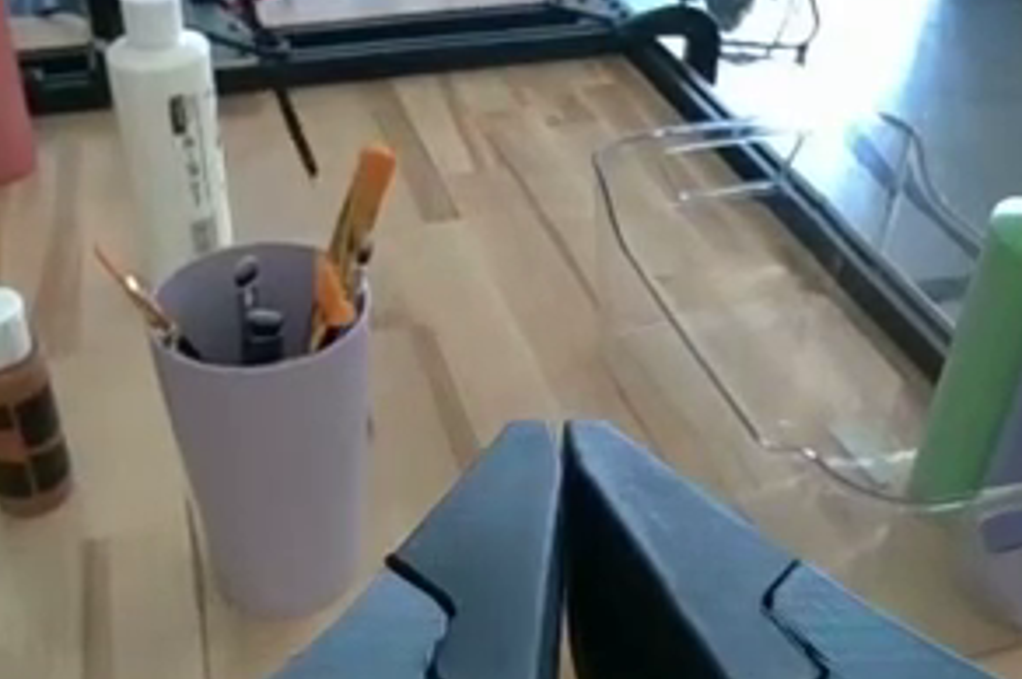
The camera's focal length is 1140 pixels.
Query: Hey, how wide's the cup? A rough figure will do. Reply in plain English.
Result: About 7 centimetres across.
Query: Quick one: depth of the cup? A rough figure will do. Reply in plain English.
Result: Looks like 38 centimetres.
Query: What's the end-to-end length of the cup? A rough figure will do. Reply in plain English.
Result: 14 centimetres or so.
